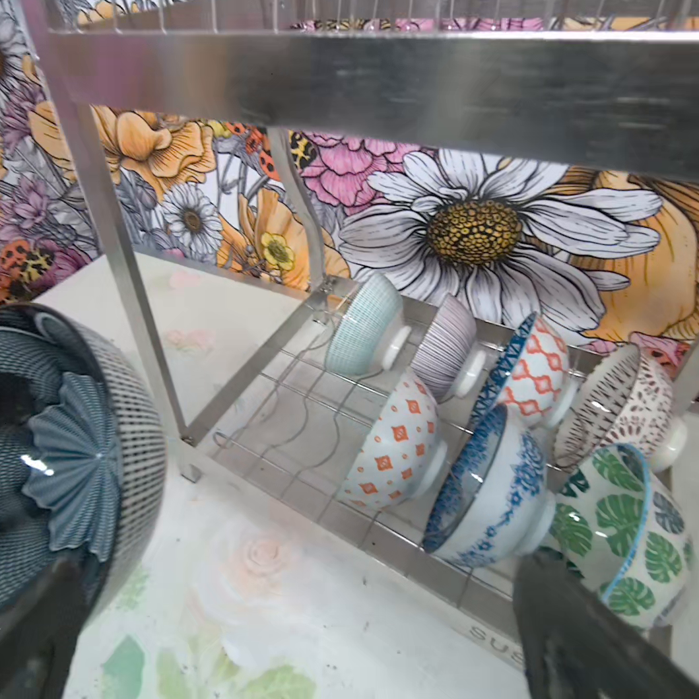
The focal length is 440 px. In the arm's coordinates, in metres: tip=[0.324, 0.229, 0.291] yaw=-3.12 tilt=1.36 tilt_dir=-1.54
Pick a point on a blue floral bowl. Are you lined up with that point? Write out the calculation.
Blue floral bowl: pixel (489, 521)
Going straight down, the gripper lands: below the picture
Offset right in the picture ≈ 0.109 m
Offset up in the picture ≈ 0.101 m
Picture right, in the arm's axes = (cos(yaw), sin(yaw)) = (cos(-3.12), sin(-3.12)) = (-1.000, -0.022)
Picture up, in the arm's axes = (-sin(yaw), cos(yaw)) = (0.022, -1.000)
Move = offset right · picture right + offset up · picture up = 0.109 · (-1.000, -0.022) + 0.101 · (0.022, -1.000) = (-0.107, -0.103) m
Target = tip + move = (0.324, 0.229) + (-0.107, -0.103) = (0.217, 0.126) m
Distance to move = √((-0.107)² + (-0.103)²) = 0.149 m
Lined up (within 0.02 m)? 0.149 ≥ 0.02, so no
